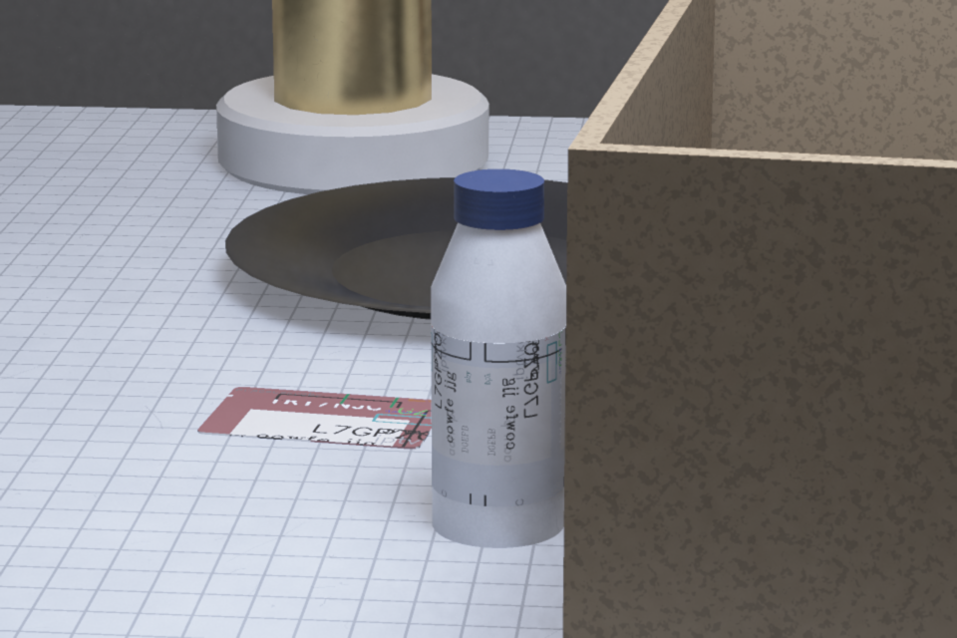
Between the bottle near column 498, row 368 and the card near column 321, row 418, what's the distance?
6.2 inches
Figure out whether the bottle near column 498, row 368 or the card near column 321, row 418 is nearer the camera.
the bottle
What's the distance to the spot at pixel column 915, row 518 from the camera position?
31.2 inches
